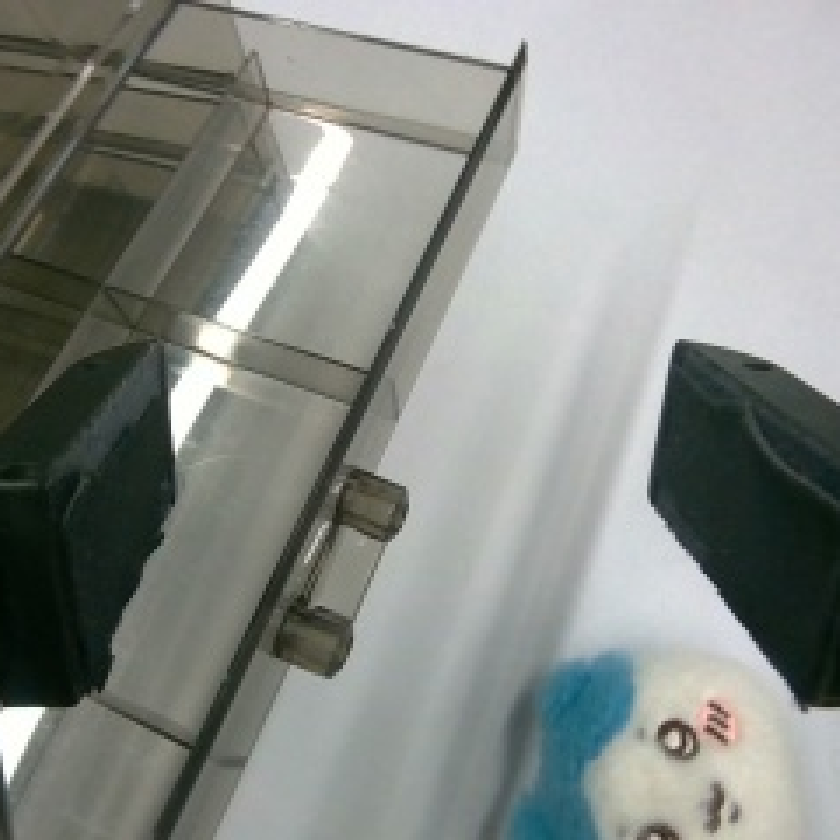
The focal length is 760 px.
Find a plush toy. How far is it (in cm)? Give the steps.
Location: (666, 757)
Edge pixels: (544, 745), (789, 745)
Size in pixels = 789 - 544 = 245 px
True size ≈ 5.1 cm
Distance from the camera = focal length * true size / size in pixels = 760 * 5.1 / 245 = 15.8 cm
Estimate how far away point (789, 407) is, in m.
0.09
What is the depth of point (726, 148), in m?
0.26
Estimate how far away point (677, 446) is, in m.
0.10
